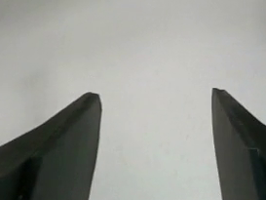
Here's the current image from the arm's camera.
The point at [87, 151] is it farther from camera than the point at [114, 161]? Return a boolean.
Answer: false
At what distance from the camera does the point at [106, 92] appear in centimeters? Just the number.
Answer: 54.2
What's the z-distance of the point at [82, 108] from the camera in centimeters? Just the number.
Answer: 12.5
